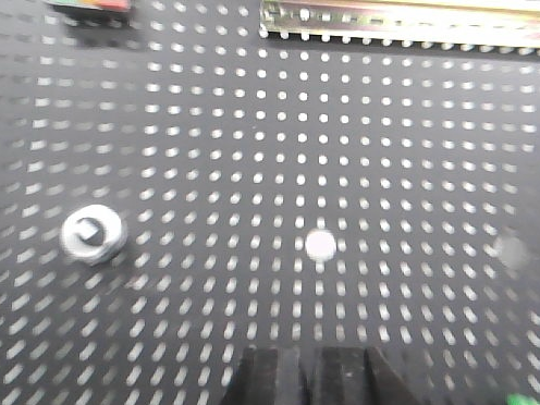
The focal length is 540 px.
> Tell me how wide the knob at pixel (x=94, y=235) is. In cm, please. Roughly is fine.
4 cm
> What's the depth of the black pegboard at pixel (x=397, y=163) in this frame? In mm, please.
408 mm
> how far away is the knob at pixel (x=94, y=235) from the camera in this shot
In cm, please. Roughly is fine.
36 cm
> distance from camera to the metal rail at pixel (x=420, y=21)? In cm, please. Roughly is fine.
42 cm
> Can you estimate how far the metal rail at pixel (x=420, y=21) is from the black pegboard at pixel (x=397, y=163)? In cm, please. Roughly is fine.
11 cm
